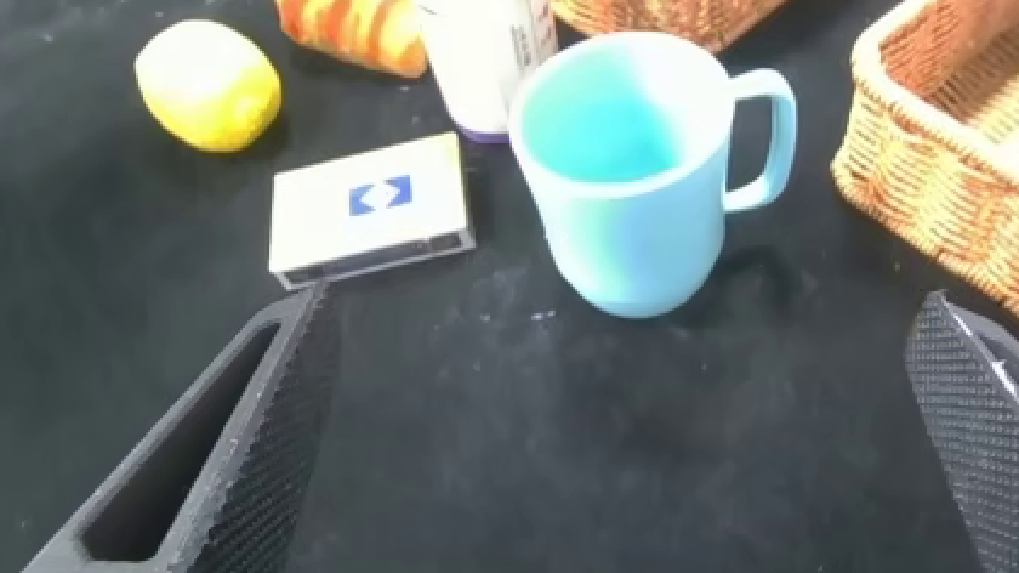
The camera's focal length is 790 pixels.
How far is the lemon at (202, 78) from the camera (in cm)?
39.8
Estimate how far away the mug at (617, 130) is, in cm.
30.3
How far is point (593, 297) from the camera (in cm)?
33.9
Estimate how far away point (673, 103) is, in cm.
31.0
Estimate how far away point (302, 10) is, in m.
0.445
